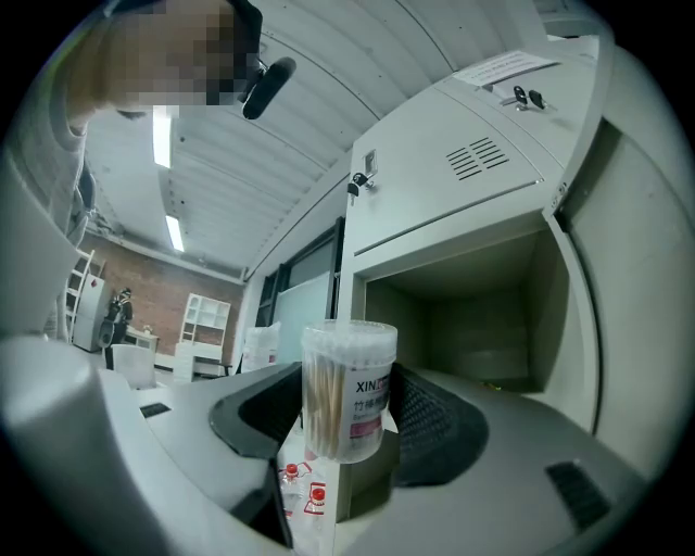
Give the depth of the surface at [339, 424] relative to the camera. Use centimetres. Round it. Approximately 7 centimetres.
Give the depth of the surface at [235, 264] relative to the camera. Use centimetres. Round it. Approximately 358 centimetres.
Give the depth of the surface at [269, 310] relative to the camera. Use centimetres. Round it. Approximately 278 centimetres.
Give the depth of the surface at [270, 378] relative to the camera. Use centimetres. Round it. Approximately 7 centimetres.
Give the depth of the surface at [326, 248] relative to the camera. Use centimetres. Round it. Approximately 217 centimetres.
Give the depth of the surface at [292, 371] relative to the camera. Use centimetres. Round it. Approximately 8 centimetres.
